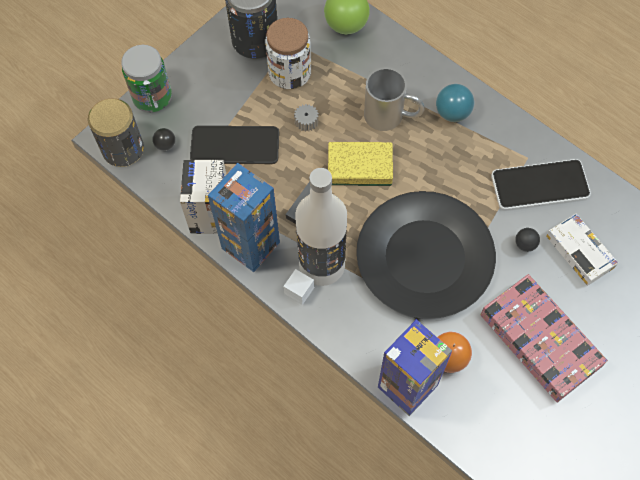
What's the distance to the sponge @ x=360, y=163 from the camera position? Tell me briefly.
About 5.1 feet.
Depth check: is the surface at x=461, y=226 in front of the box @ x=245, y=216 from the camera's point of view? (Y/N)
N
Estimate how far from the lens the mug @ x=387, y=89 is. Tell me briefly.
Depth: 5.2 feet.
